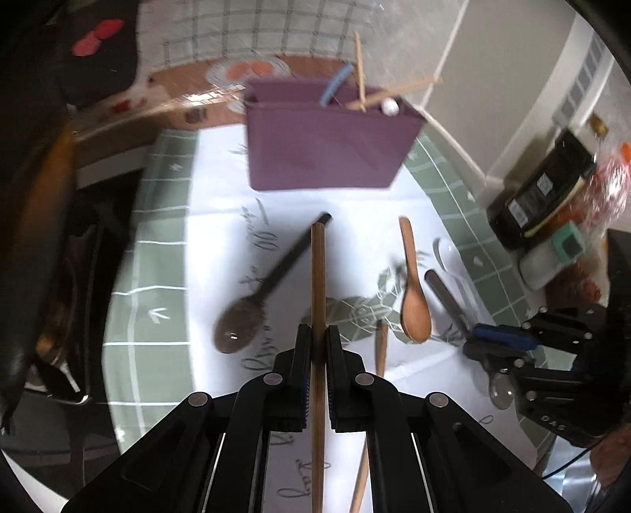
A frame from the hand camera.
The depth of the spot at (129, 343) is 0.14 metres.
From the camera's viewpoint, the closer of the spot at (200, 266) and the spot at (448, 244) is the spot at (200, 266).
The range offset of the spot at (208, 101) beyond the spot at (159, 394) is 0.13 metres.
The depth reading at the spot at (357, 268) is 0.23 metres.
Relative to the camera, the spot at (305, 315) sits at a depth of 0.20 metres.
